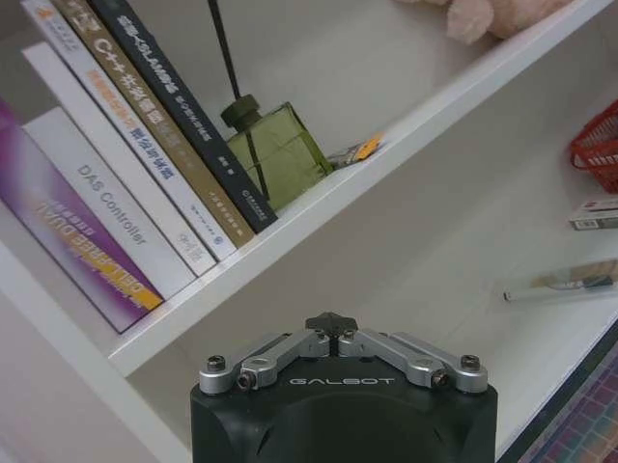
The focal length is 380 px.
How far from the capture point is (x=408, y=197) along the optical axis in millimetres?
559

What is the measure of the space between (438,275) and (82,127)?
0.492m

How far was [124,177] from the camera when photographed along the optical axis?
29.7cm

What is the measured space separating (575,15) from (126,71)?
44.7cm

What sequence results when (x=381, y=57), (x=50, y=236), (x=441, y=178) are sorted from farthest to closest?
(x=441, y=178) → (x=381, y=57) → (x=50, y=236)

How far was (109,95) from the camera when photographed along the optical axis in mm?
295

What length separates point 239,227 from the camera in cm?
31.6

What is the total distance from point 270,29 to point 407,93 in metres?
0.207

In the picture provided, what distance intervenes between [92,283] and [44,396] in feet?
0.900

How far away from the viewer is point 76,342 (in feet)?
0.775

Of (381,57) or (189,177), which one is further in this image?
(381,57)

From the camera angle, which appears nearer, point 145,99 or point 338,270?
point 145,99

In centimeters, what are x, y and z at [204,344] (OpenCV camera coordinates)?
(-13.2, 14.0, 48.8)

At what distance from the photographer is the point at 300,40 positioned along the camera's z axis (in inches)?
19.24

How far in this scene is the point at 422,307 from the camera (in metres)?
0.571

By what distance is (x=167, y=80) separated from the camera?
0.309 meters

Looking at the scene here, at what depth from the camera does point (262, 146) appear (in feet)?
1.267

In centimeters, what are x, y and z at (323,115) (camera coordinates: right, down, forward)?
(2.2, -16.0, 50.3)

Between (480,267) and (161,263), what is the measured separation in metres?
0.484

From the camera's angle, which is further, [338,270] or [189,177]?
[338,270]

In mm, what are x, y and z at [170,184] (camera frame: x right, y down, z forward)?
(-109, -41, 304)

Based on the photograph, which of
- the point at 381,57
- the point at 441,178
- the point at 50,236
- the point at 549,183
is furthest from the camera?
the point at 549,183

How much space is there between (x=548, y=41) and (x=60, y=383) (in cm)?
67.0
